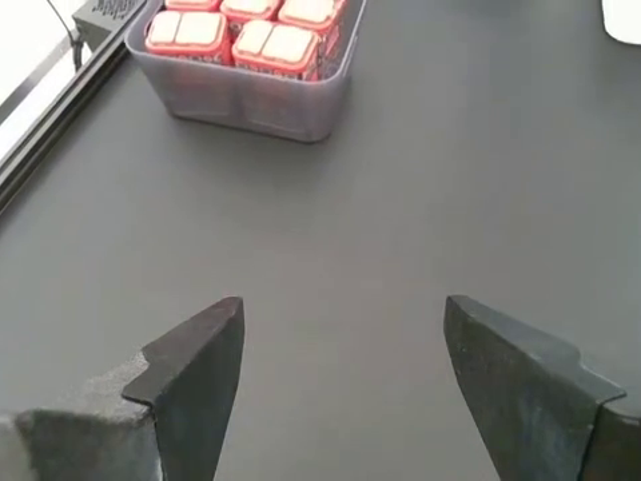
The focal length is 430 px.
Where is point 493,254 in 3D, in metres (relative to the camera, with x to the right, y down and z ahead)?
(0.143, 0.012, 0.367)

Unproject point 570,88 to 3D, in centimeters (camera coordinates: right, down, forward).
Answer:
(25.7, -15.6, 45.6)

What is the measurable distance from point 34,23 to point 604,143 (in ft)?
7.342

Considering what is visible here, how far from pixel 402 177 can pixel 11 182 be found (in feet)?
1.197

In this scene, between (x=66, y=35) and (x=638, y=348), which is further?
(x=66, y=35)

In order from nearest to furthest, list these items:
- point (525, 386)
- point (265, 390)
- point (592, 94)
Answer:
1. point (525, 386)
2. point (265, 390)
3. point (592, 94)

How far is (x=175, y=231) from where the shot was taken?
0.376m

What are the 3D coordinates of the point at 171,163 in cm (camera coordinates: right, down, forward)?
(-14.4, -7.4, 41.0)

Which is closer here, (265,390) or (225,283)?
(265,390)

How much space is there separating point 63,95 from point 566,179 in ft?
1.623

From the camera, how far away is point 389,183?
400 mm

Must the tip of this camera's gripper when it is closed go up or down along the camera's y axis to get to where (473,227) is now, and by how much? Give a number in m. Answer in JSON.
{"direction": "up", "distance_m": 0.031}

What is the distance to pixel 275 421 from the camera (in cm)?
30.4

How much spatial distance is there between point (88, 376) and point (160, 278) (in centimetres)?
9.1

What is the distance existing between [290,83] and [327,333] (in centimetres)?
20.2

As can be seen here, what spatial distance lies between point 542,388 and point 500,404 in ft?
0.047

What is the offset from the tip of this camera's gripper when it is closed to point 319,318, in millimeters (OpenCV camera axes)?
(-6, 41, 230)

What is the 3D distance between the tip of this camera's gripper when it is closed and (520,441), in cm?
4.8

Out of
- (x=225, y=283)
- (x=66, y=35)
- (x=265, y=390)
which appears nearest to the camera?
(x=265, y=390)

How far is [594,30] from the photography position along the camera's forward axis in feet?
1.632

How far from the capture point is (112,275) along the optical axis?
1.168 feet

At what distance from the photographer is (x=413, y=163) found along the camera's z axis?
411 millimetres

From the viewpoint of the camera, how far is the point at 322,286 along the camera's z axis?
13.89 inches

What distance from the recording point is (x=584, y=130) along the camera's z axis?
1.411 ft

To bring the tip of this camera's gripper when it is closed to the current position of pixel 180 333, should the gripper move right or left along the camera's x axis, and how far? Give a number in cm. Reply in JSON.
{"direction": "left", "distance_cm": 3.2}

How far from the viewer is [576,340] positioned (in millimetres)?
334

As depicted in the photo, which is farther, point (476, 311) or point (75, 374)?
point (75, 374)
